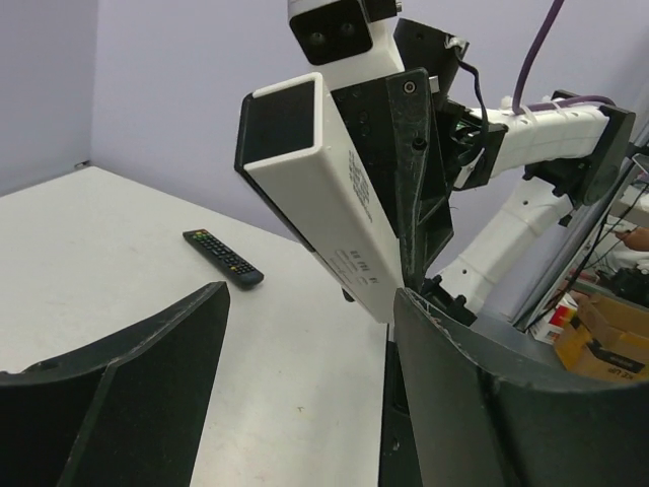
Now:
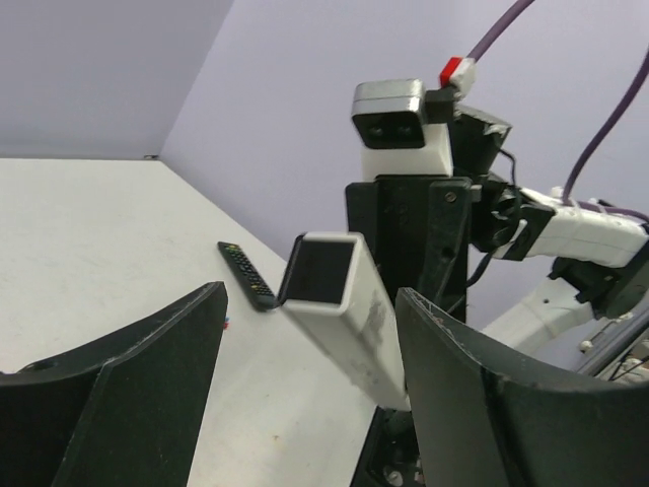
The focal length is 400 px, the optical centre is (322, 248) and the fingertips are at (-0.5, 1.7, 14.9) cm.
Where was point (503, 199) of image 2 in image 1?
[458, 129]
